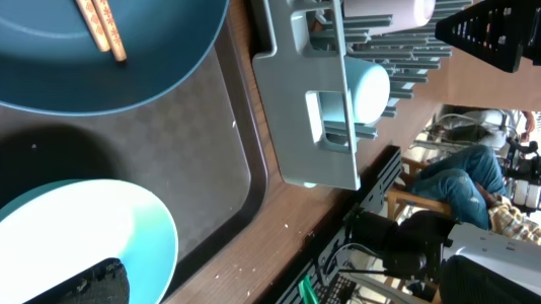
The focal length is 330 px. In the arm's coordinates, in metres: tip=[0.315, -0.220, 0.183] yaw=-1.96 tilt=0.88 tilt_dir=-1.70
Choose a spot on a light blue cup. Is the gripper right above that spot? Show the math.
Light blue cup: at (16, 246)
Where the gripper would land: (58, 158)
Gap right in the image ≈ -0.031 m
Gap up in the image ≈ -0.049 m
Image right, in the arm's axes = (cos(yaw), sin(yaw)) = (cos(-1.96), sin(-1.96)) = (-0.379, -0.925)
Image up, in the arm's axes = (-sin(yaw), cos(yaw)) = (0.925, -0.379)
Move = gap right × image right + gap up × image up = -0.031 × (-0.379, -0.925) + (-0.049) × (0.925, -0.379) = (-0.034, 0.047) m
New position = tip + move = (0.315, -0.220) + (-0.034, 0.047) = (0.281, -0.173) m
Length of the move = √((-0.034)² + 0.047²) = 0.058 m
Lined up (within 0.02 m)? 0.058 ≥ 0.02, so no
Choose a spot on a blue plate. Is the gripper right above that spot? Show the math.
Blue plate: at (31, 66)
Where the gripper would land: (58, 158)
Gap right in the image ≈ -0.008 m
Gap up in the image ≈ 0.058 m
Image right, in the arm's axes = (cos(yaw), sin(yaw)) = (cos(-1.96), sin(-1.96)) = (-0.379, -0.925)
Image up, in the arm's axes = (-sin(yaw), cos(yaw)) = (0.925, -0.379)
Move = gap right × image right + gap up × image up = -0.008 × (-0.379, -0.925) + 0.058 × (0.925, -0.379) = (0.057, -0.015) m
New position = tip + move = (0.315, -0.220) + (0.057, -0.015) = (0.372, -0.235) m
Length of the move = √(0.057² + (-0.015)²) = 0.059 m
Lined up (within 0.02 m)? 0.059 ≥ 0.02, so no
